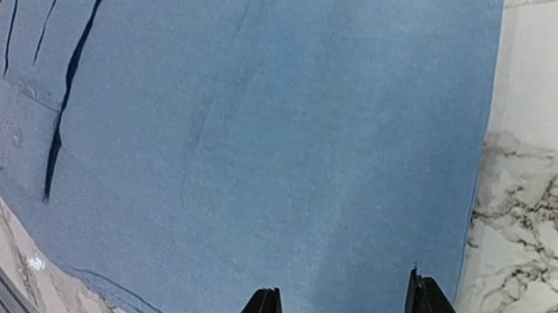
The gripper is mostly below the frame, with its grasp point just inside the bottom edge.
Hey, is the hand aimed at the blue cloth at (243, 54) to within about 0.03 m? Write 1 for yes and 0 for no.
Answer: 0
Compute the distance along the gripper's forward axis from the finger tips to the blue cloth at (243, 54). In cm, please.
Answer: 8.9 cm.
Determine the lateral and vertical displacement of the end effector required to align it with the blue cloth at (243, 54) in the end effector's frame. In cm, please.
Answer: 3.7 cm to the left; 4.0 cm up.
